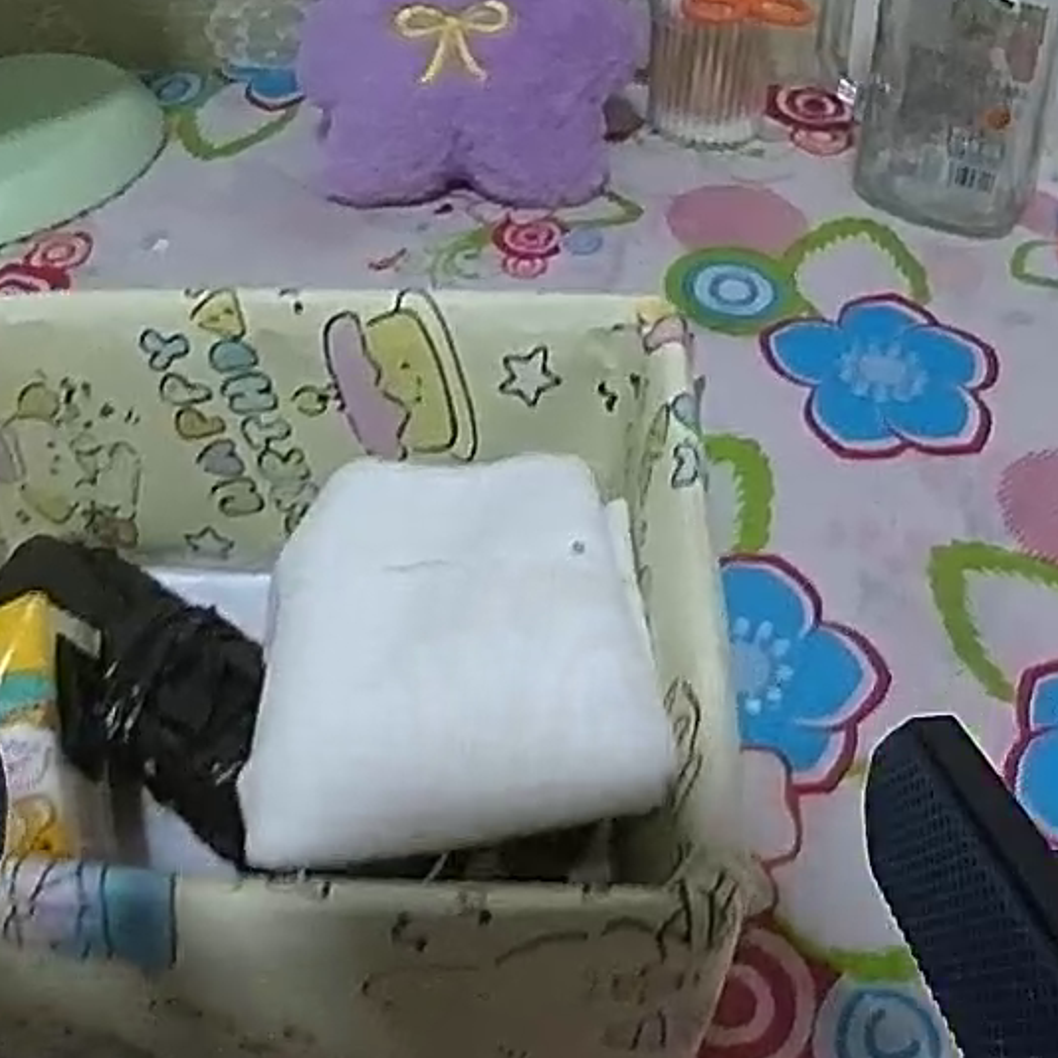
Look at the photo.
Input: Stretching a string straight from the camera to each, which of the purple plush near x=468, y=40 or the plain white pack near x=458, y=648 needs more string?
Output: the purple plush
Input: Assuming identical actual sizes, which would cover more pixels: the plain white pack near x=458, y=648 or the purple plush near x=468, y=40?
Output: the plain white pack
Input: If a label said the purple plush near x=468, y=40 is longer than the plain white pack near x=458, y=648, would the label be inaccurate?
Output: no
